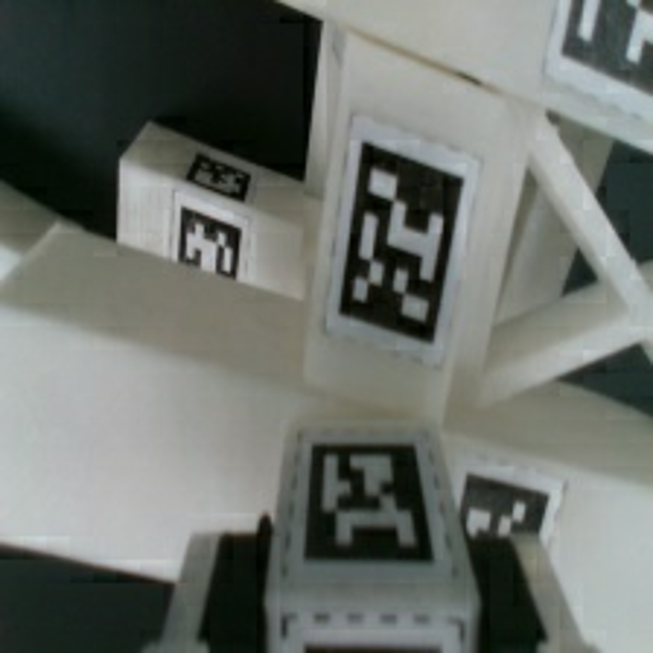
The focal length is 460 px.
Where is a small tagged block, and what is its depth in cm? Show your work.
Position in the image: (368, 546)
Edges: (275, 537), (462, 537)
Apparent size = 462 - 275 = 187 px
Actual size ≈ 2.7 cm
Distance from the camera = focal length · actual size / apparent size = 460 · 2.7 / 187 = 6.6 cm
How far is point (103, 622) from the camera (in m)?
0.228
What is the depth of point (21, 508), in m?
0.098
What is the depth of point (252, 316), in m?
0.112
